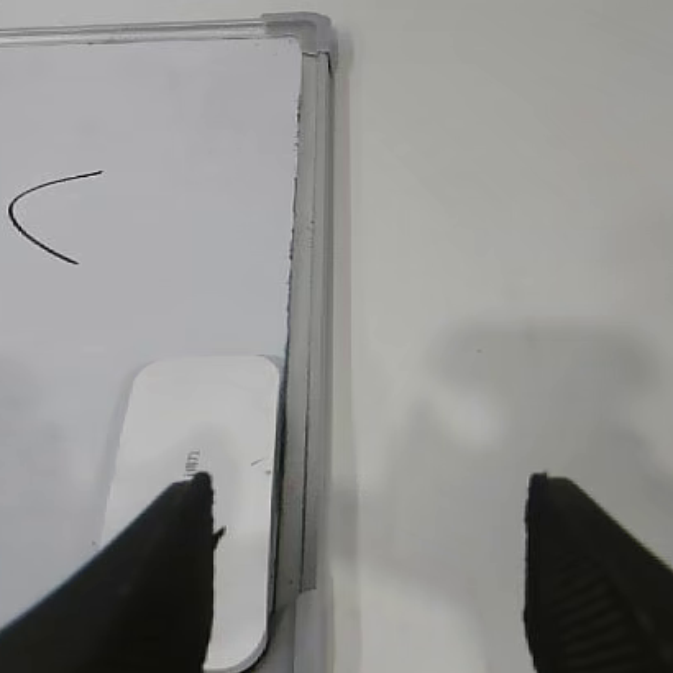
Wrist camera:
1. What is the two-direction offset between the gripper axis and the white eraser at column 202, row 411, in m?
left by 0.063 and down by 0.079
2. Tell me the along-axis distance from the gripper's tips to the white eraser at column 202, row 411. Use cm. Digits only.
19.1
